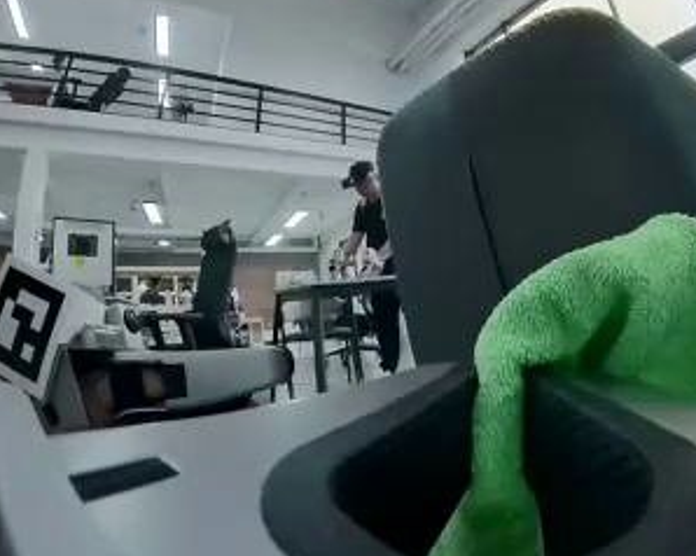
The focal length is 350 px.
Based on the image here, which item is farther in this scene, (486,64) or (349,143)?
(349,143)

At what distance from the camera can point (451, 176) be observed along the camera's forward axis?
29.6cm

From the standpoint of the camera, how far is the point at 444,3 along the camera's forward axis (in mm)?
4306

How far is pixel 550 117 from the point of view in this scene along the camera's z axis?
0.197 m

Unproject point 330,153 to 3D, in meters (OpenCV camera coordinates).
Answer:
(-0.305, -1.680, 4.857)

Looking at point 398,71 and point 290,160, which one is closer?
point 290,160

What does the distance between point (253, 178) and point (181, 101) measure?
5.048 ft

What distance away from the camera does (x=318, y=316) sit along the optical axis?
5.391 feet

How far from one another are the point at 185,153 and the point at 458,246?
4.680m

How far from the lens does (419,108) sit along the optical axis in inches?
12.47

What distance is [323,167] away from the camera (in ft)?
16.092

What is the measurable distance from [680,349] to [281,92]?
18.281ft

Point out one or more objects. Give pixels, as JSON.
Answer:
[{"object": "cloth", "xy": [608, 363]}]

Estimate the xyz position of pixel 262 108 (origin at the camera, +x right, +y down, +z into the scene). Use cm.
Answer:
(-132.7, -228.4, 489.8)

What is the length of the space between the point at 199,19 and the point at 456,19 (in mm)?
3975

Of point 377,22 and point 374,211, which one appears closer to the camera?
point 374,211

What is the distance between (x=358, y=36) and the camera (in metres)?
5.364

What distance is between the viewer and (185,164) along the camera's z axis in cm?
434.3
